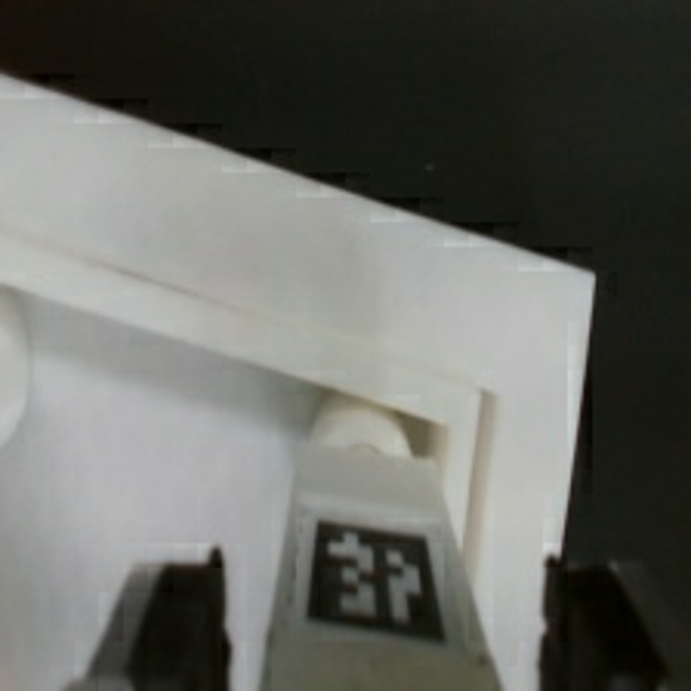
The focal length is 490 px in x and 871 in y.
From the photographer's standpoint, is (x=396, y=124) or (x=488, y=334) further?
(x=396, y=124)

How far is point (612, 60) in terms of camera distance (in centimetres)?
14.0

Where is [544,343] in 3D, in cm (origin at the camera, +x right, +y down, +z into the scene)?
(4.7, 0.1, 11.8)

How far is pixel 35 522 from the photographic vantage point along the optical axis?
5.80 inches

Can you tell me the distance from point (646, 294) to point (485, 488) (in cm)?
6.6

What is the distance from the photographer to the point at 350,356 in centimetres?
11.8

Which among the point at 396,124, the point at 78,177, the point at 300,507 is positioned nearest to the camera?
the point at 300,507

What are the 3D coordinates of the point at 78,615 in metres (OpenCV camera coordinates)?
(-0.083, 0.048, 0.150)

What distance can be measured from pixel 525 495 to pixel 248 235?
0.076 meters

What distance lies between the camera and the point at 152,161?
0.370ft

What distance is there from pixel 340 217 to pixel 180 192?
37 millimetres

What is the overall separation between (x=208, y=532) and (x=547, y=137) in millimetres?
120

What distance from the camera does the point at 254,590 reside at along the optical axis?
150 millimetres

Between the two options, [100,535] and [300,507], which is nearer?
[300,507]

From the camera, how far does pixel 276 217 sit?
11.4 centimetres

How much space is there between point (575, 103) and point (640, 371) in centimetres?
4.9

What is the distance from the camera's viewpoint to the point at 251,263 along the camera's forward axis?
11.5 cm

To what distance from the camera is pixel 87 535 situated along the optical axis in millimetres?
148

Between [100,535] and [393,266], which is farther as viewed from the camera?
[100,535]

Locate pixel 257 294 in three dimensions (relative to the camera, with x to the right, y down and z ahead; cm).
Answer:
(-2.2, -0.6, 11.6)

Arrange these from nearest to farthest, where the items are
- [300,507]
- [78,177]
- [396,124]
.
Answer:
[300,507] < [78,177] < [396,124]

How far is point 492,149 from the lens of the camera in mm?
141

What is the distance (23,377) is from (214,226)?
7.1 cm
